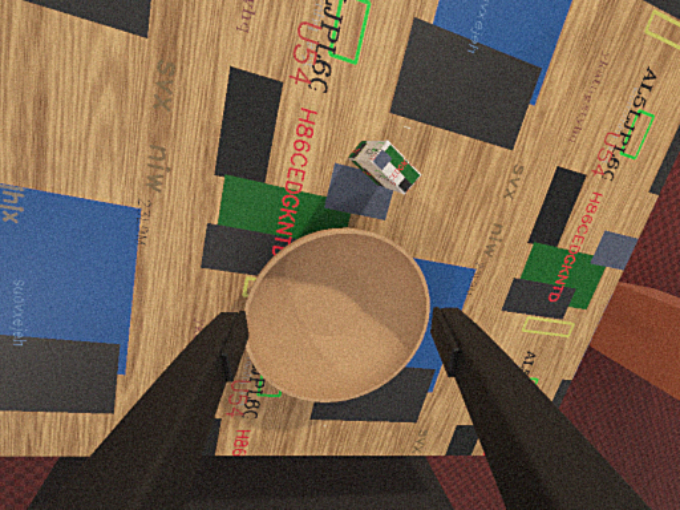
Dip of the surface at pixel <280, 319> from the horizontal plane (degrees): 26°
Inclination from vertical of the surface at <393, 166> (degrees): 90°
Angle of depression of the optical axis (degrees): 68°
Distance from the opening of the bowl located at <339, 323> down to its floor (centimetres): 3.8 cm
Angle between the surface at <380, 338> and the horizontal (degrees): 33°
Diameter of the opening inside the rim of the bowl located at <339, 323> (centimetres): 14.5 cm
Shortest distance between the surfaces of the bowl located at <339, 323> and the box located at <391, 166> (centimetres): 3.4 cm
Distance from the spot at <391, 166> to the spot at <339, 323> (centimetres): 15.5 cm
